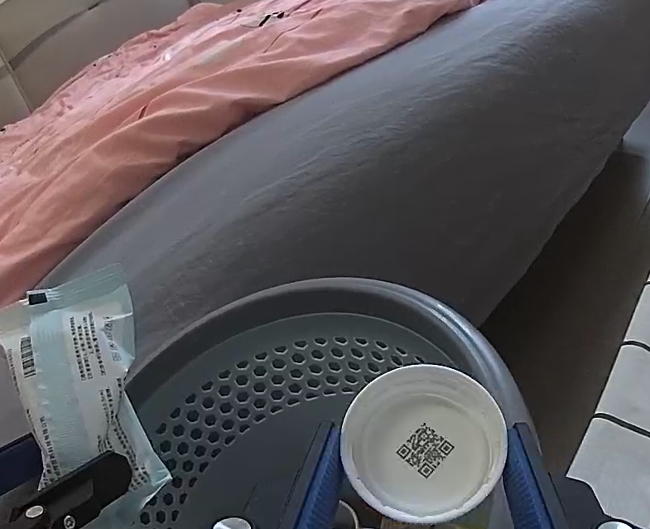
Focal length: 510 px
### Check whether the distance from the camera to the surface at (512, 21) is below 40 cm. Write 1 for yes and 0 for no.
0

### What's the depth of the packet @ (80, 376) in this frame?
17.9 cm from the camera.

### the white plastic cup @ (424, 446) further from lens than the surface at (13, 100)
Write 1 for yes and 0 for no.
0

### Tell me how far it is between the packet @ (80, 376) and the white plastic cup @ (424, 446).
13.6 cm or so.

